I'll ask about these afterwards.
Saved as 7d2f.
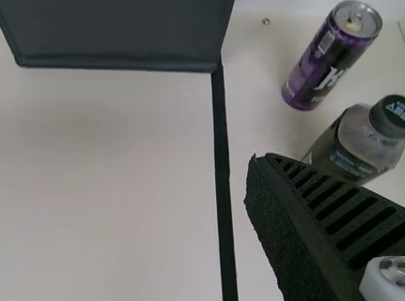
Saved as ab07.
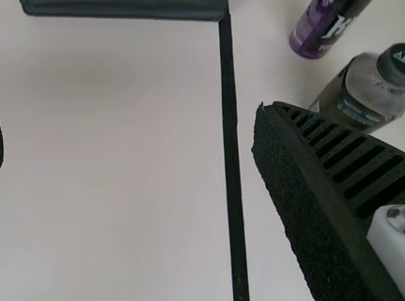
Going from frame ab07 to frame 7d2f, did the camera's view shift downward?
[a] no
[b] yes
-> a
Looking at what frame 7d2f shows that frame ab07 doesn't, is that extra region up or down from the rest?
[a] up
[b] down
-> a
